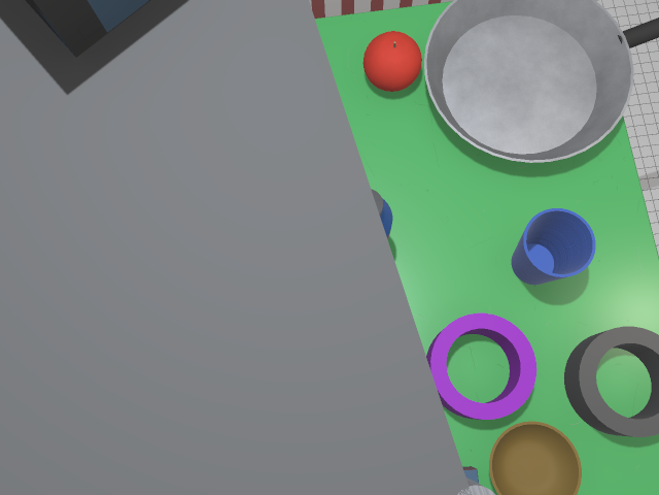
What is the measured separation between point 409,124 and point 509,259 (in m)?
0.201

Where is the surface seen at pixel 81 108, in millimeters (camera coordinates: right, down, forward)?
(-98, -55, 261)

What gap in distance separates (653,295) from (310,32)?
62.2 centimetres

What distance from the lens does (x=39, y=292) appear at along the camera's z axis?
0.797 feet

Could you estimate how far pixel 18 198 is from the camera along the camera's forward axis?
0.827 feet

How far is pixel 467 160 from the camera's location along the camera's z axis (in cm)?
79.1

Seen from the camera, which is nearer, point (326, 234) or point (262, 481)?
point (262, 481)

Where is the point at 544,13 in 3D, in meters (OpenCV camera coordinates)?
(0.266, -0.289, 0.825)

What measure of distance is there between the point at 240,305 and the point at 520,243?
505 millimetres

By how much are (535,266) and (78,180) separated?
1.670ft

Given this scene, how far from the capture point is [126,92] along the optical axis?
0.860 ft

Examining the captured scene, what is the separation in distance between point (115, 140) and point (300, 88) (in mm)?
75

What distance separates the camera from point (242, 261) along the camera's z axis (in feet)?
0.801

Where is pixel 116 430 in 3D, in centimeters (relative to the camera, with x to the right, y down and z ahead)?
(-7.4, 6.4, 23.0)

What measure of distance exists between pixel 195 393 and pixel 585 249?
54.6 centimetres

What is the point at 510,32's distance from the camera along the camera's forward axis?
32.55 inches

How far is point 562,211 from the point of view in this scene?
675mm

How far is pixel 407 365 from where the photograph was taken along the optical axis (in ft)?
0.765

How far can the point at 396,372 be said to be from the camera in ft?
0.764
